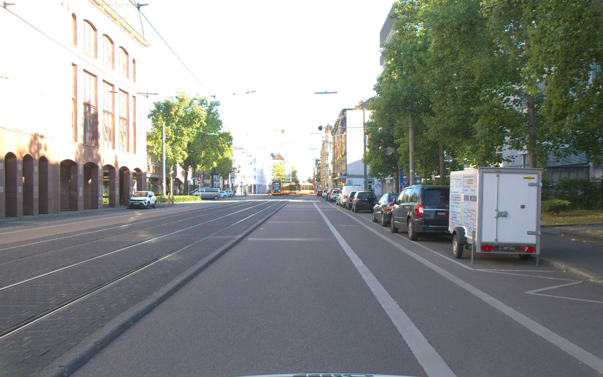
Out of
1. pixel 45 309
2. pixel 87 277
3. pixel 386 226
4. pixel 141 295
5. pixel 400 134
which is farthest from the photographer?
pixel 400 134

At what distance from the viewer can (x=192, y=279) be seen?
27.9 feet

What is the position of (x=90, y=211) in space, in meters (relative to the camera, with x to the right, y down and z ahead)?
(-16.80, 1.92, 39.39)

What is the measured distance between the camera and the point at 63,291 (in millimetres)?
7516

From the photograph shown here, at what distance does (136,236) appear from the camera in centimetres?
1648

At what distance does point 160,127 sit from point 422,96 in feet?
167

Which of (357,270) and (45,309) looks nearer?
(45,309)

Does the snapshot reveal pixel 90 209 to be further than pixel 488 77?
Yes

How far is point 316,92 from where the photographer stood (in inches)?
1459

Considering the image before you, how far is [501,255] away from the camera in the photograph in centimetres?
1059

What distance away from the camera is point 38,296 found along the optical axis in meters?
7.10

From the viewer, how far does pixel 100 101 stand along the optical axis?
137 ft

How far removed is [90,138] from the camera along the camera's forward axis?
4023 centimetres

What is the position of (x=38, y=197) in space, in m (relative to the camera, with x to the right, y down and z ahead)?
(-16.84, 0.73, 31.82)

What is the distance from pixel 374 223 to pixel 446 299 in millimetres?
17202

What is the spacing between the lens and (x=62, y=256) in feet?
37.9

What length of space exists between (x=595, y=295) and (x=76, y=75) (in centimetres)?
3792

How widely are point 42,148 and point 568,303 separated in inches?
1287

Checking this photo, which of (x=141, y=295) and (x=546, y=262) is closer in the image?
(x=141, y=295)

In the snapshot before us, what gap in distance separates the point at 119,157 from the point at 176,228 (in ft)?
95.6

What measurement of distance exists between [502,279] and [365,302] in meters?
3.51

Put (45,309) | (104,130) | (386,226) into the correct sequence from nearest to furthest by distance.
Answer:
(45,309), (386,226), (104,130)

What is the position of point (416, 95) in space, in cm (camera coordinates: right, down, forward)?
(718, -563, 3318)
